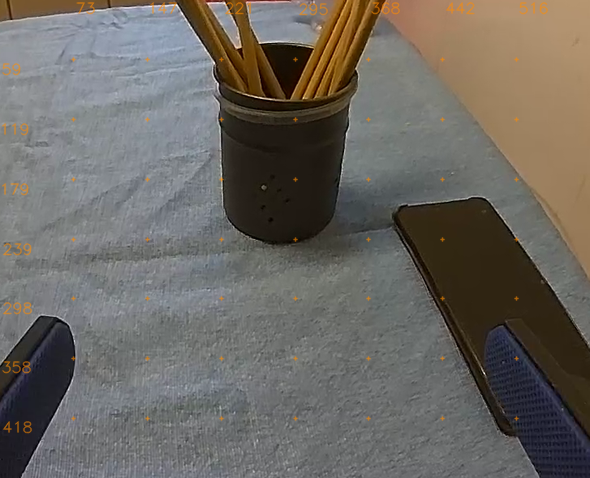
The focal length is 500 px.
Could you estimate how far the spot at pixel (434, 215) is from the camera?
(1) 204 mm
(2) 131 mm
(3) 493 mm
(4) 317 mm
(4)

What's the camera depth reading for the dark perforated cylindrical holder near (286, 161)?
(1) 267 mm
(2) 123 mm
(1)

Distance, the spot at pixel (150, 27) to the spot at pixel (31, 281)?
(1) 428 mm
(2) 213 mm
(1)

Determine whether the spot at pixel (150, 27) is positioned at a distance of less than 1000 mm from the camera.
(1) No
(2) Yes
(2)

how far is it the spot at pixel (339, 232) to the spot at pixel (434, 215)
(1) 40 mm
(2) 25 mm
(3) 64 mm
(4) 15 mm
(3)

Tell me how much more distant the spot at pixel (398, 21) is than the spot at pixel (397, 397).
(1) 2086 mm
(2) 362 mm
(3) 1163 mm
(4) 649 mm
(4)

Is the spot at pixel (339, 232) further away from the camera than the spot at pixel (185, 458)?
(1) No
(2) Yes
(2)

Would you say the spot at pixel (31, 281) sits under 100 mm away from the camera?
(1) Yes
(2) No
(2)

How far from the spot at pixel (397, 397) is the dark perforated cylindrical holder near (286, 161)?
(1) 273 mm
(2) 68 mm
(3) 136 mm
(3)

